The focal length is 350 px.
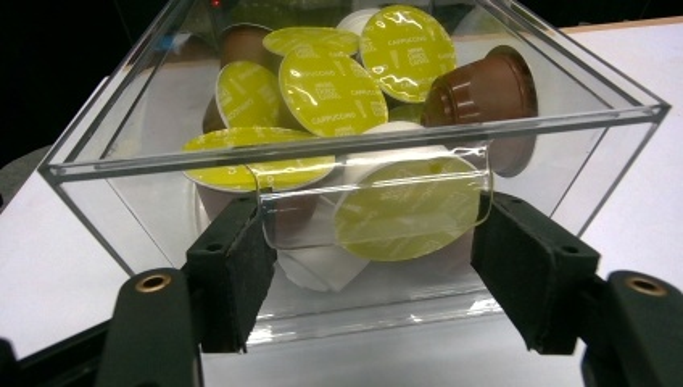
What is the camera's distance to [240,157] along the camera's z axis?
3.66 inches

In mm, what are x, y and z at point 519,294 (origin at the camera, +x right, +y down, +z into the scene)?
(43, 24, 84)

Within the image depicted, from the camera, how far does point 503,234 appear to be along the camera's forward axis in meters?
0.090

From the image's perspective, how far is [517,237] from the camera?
0.277 ft

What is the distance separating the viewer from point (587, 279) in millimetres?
73

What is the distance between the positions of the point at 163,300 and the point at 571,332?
85mm

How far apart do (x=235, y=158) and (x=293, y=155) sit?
0.050ft

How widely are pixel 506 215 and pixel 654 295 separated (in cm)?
3.3

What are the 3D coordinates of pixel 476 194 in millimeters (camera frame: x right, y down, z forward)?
(37, 0, 95)

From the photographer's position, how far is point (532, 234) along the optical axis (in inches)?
3.14

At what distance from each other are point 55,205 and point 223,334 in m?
0.259

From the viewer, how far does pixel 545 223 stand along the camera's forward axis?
0.085 metres

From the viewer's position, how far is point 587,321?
0.235 feet

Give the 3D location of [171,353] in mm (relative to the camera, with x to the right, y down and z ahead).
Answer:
(-26, 24, 53)

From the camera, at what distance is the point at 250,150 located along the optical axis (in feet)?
0.307

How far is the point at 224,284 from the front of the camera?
0.074 m
